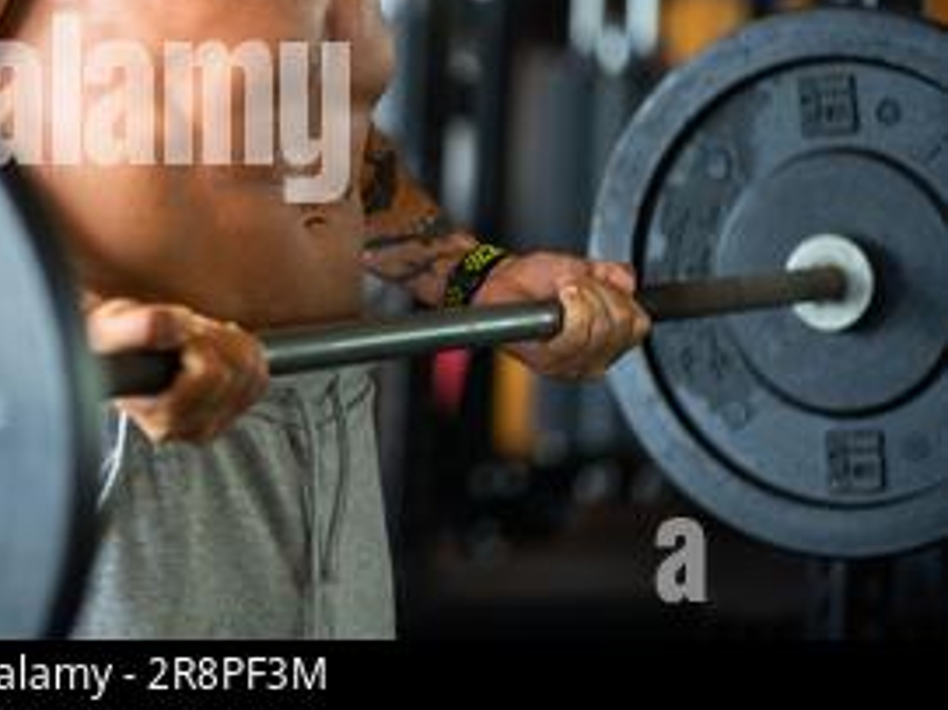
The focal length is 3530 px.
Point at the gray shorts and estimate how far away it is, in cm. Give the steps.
Position in the image: (250, 526)
Opposite edges: (85, 596), (379, 473)
Apparent size = sqrt((379 - 85)^2 + (596 - 473)^2) = 319 px
Real size: about 23.8 cm
Distance = focal length * real size / apparent size = 3530 * 23.8 / 319 = 263.4 cm
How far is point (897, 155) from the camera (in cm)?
297.7
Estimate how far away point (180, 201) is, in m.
2.58
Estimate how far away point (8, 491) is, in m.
2.07
